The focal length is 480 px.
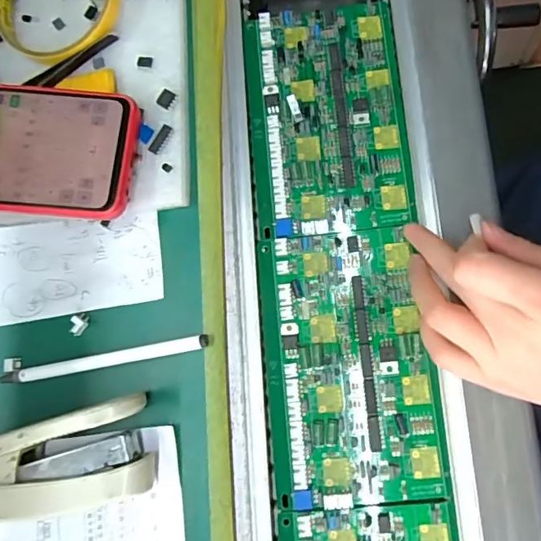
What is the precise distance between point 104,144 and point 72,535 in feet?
0.732

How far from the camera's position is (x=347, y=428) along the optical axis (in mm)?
274

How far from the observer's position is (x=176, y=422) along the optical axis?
0.286 meters

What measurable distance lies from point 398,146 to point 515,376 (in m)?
0.153

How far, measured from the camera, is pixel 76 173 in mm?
292

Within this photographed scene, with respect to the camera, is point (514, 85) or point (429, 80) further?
point (514, 85)

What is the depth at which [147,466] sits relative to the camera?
10.49 inches

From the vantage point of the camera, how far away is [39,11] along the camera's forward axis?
1.104ft

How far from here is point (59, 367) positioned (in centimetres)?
30.1

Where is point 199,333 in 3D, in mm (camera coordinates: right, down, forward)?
(-40, 36, 285)

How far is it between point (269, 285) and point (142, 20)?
0.632 feet

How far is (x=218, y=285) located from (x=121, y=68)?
157mm

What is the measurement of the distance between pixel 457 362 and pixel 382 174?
0.406ft

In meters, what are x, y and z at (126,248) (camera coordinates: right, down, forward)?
(-0.088, -0.014, 0.309)

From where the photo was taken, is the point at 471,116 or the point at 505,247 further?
the point at 471,116

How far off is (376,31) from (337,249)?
150mm

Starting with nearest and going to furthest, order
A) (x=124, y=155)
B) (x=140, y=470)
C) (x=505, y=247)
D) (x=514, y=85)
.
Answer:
1. (x=505, y=247)
2. (x=140, y=470)
3. (x=124, y=155)
4. (x=514, y=85)

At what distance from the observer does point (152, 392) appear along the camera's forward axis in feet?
0.959

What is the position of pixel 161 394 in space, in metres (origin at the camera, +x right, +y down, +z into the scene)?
(-0.062, 0.071, 0.291)

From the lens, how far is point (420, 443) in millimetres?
265

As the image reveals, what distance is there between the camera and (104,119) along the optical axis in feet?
0.971

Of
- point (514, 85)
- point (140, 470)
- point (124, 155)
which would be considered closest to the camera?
point (140, 470)

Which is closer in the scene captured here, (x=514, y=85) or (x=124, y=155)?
(x=124, y=155)
